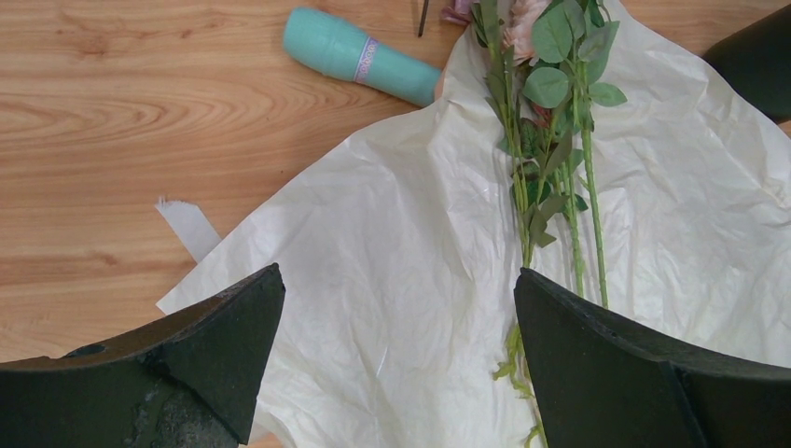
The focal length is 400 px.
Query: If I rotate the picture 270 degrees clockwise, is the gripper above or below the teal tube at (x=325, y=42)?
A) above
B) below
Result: A)
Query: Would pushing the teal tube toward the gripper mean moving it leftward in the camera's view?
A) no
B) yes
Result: A)
